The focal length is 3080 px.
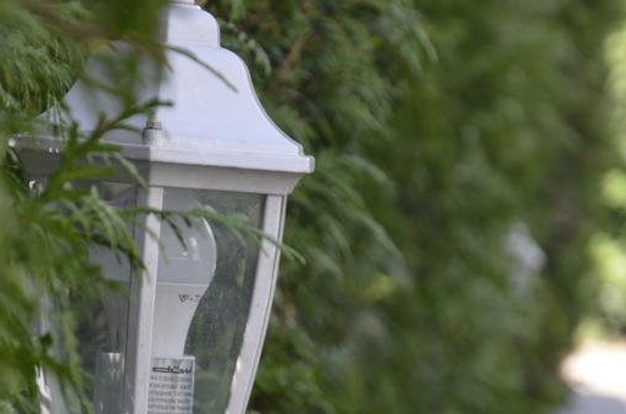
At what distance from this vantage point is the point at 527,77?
12.3 meters

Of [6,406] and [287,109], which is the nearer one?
[6,406]

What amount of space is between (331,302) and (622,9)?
8.22 meters

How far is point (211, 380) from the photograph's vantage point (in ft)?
14.1

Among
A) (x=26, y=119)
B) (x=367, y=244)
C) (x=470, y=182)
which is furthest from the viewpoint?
(x=470, y=182)

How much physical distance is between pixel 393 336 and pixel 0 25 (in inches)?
302

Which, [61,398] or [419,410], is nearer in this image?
[61,398]

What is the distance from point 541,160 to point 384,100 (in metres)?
6.78

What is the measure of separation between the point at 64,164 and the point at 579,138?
1341cm

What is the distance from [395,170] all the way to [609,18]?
6.72 meters

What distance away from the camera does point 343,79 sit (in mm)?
6680

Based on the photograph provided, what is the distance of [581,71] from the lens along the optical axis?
16.3 meters

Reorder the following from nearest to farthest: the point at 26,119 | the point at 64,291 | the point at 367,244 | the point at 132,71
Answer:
the point at 132,71, the point at 26,119, the point at 64,291, the point at 367,244

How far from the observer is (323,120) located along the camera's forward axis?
6739 millimetres

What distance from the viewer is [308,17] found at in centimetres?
660

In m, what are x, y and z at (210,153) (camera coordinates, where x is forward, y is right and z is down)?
(4.02, -0.13, -0.07)

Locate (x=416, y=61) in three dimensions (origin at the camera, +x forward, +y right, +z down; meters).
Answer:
(7.15, 0.24, -0.34)

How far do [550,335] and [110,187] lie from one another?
40.5 ft

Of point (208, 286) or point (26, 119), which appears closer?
point (26, 119)

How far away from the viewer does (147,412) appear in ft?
13.7

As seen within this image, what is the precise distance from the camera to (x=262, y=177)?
415 centimetres

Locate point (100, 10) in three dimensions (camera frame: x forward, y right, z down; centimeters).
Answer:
(270, -19, -17)

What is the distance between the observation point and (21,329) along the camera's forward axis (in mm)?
2910
